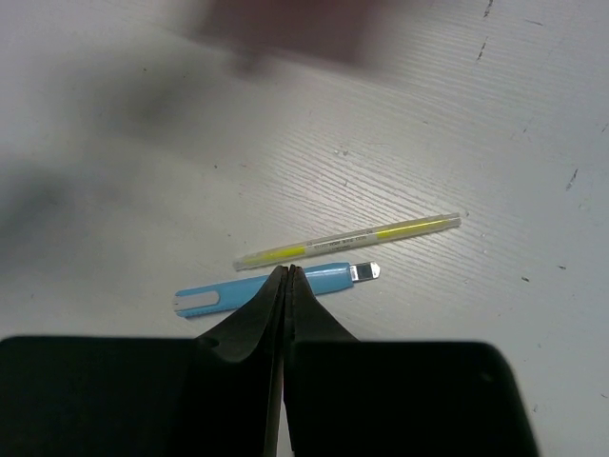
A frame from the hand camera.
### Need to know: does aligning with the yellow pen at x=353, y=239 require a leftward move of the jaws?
no

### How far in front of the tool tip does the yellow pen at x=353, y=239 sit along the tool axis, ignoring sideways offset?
approximately 0.07 m

